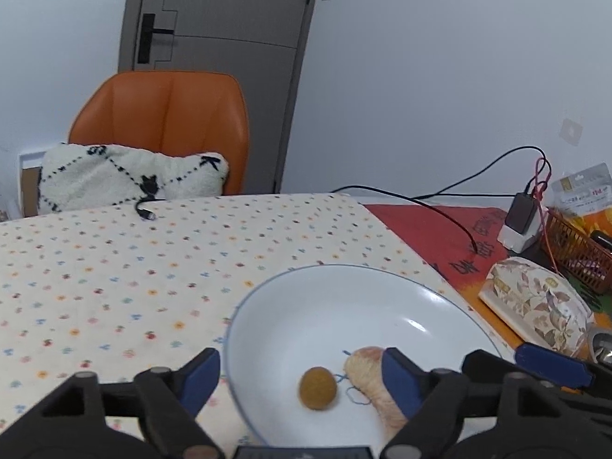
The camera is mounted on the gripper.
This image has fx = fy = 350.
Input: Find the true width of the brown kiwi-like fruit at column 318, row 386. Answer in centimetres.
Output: 2.4
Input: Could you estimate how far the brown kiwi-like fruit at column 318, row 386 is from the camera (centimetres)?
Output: 20.5
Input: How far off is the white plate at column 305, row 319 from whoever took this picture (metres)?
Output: 0.266
